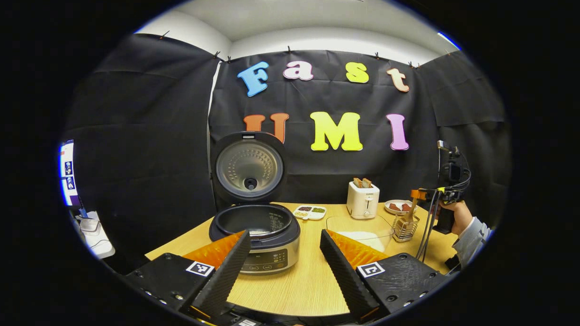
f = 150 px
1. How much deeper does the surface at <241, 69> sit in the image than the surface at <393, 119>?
15.1 cm.
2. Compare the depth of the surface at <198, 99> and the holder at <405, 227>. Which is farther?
The surface at <198, 99>.
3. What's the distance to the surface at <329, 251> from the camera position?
11.1 cm.
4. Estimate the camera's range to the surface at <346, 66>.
84.3 cm.
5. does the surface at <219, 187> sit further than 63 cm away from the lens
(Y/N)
N.
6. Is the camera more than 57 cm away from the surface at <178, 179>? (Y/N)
Y.
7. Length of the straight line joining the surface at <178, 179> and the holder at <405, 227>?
118.3 cm.
